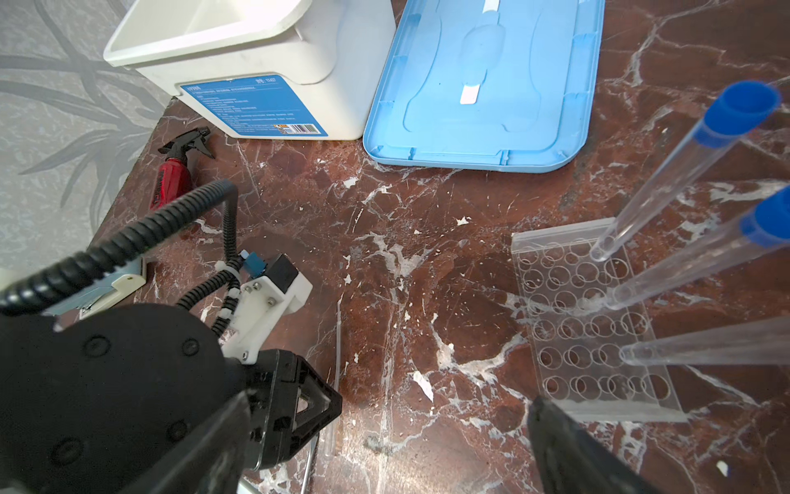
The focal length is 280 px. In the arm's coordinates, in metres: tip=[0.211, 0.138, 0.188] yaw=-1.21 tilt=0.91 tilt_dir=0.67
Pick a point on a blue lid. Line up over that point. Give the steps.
Blue lid: at (484, 100)
Spot straight below the gripper: (455, 382)
Gap right in the image ≈ 0.065 m
Gap up in the image ≈ 0.288 m
Image right, in the arm's axes = (cos(yaw), sin(yaw)) = (cos(-1.21), sin(-1.21)) = (0.353, -0.936)
Image up, in the arm's axes = (-sin(yaw), cos(yaw)) = (0.936, 0.353)
Move = gap right × image right + gap up × image up = 0.065 × (0.353, -0.936) + 0.288 × (0.936, 0.353) = (0.293, 0.041) m
Goal = tip + move = (0.211, 0.138) + (0.293, 0.041) = (0.504, 0.179) m
Length of the move = √(0.293² + 0.041²) = 0.296 m
Lined up before the move (within 0.02 m)? 0.296 ≥ 0.02, so no
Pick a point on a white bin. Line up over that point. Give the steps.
White bin: at (275, 67)
Spot straight below the gripper: (455, 382)
Gap right in the image ≈ -0.129 m
Gap up in the image ≈ 0.271 m
Image right, in the arm's axes = (cos(yaw), sin(yaw)) = (cos(-1.21), sin(-1.21)) = (0.353, -0.936)
Image up, in the arm's axes = (-sin(yaw), cos(yaw)) = (0.936, 0.353)
Move = gap right × image right + gap up × image up = -0.129 × (0.353, -0.936) + 0.271 × (0.936, 0.353) = (0.208, 0.216) m
Goal = tip + move = (0.211, 0.138) + (0.208, 0.216) = (0.419, 0.354) m
Length of the move = √(0.208² + 0.216²) = 0.300 m
Lined up before the move (within 0.02 m)? 0.300 ≥ 0.02, so no
